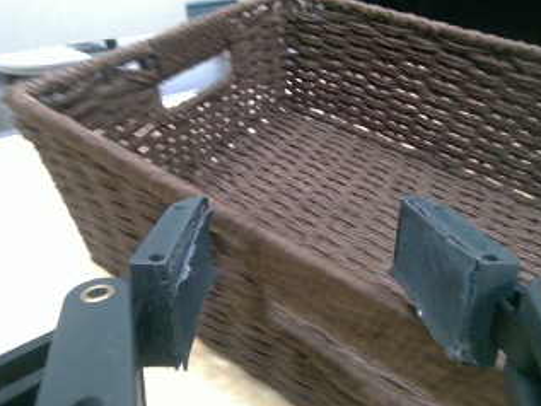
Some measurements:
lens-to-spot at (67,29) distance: 125.0 centimeters.
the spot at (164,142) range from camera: 27.8 centimeters.
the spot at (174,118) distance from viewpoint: 28.2 centimeters.
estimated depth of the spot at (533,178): 29.5 centimeters.
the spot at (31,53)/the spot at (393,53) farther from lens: The spot at (31,53).
